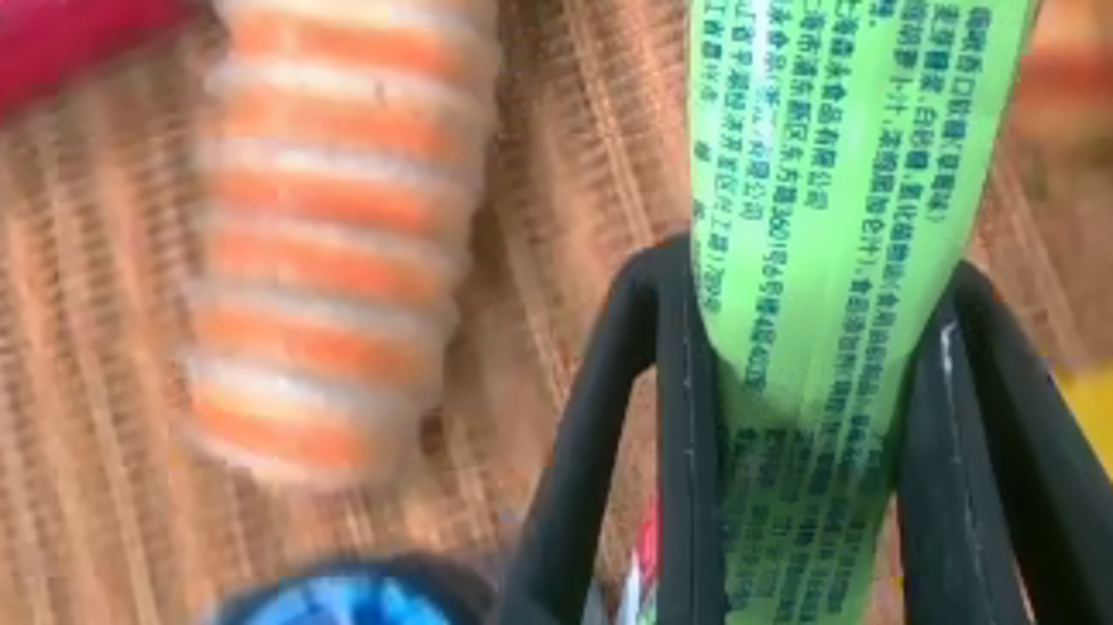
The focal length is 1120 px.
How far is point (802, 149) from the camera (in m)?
0.097
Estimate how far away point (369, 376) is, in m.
0.238
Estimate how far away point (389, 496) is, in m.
0.267
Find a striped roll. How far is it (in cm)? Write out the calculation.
Location: (355, 80)
Endpoints: (200, 149), (483, 182)
Size in the image = √((483 - 200)² + (182 - 149)²) = 285 px
Actual size ≈ 6.4 cm
Distance from the camera = focal length · actual size / size in the image = 1120 · 6.4 / 285 = 25.2 cm
